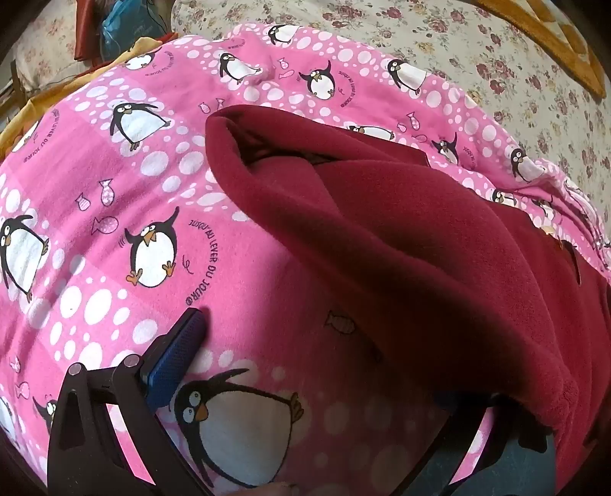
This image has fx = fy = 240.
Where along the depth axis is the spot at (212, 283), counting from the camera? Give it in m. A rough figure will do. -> The depth is 0.11m.
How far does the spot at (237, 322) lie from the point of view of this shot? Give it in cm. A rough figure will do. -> 10cm, roughly.
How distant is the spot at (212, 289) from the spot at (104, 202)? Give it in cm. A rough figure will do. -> Roughly 10cm.
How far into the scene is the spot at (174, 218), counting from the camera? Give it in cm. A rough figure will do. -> About 14cm from the camera.
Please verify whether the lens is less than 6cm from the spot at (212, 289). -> No.
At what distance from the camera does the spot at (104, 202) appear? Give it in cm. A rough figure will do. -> I'd say 11cm.
